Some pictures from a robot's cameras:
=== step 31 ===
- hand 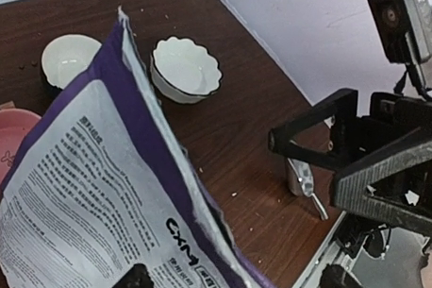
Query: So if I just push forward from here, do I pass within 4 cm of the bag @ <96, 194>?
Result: no
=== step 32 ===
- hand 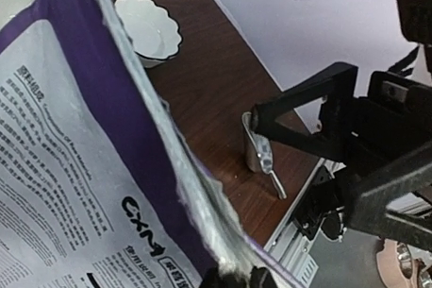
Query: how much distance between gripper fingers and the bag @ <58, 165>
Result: 11.1 cm
